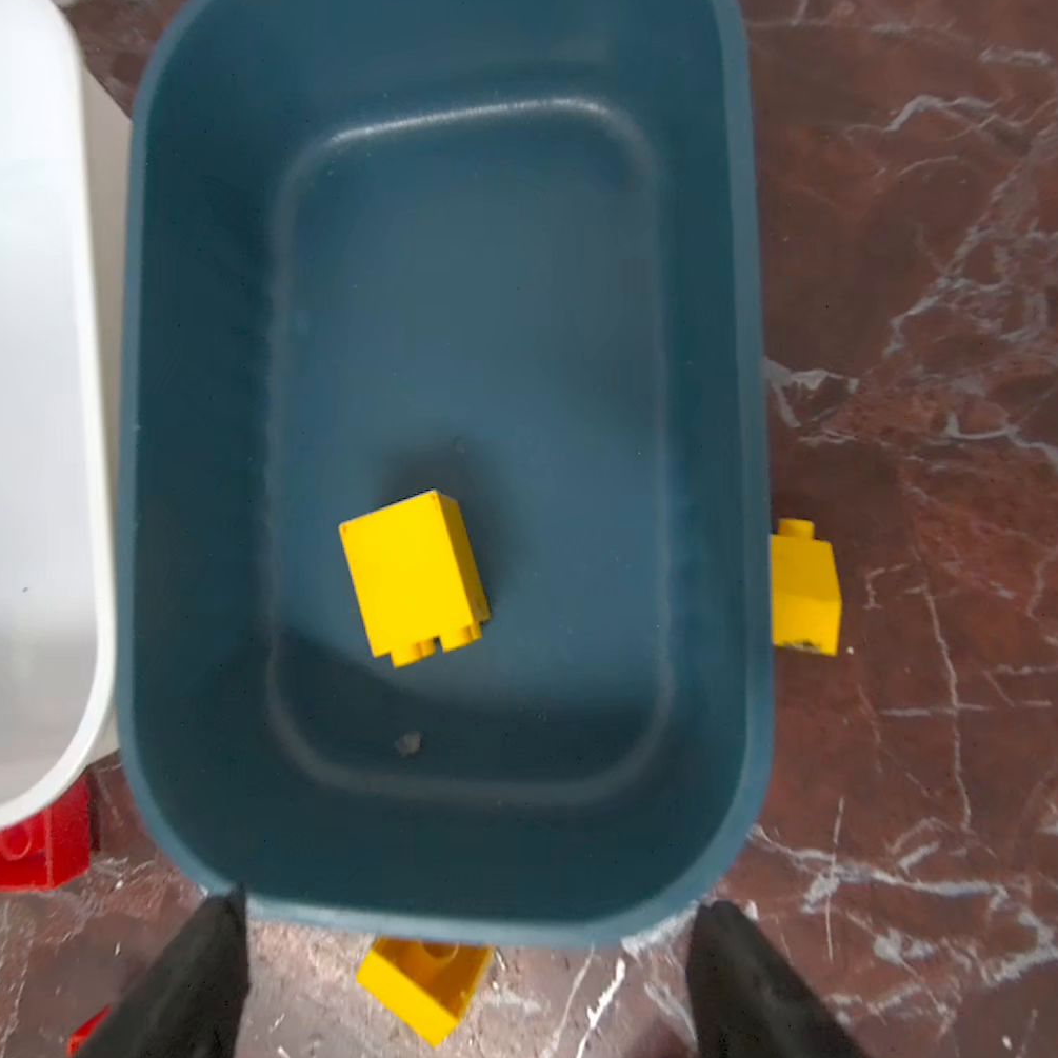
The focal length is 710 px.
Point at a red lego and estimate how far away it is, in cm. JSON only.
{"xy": [37, 855], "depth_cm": 24.6}
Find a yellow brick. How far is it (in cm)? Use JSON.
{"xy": [802, 561], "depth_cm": 19.9}
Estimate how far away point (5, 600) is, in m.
0.27
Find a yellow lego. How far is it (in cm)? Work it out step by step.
Pixel: (410, 557)
Edge pixels: (357, 595), (473, 562)
Size in pixels = √((473 - 357)² + (595 - 562)²) = 121 px
Actual size ≈ 3.5 cm
Distance = focal length · actual size / size in pixels = 710 · 3.5 / 121 = 20.5 cm
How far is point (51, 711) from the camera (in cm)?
26.0
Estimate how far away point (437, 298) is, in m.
0.24
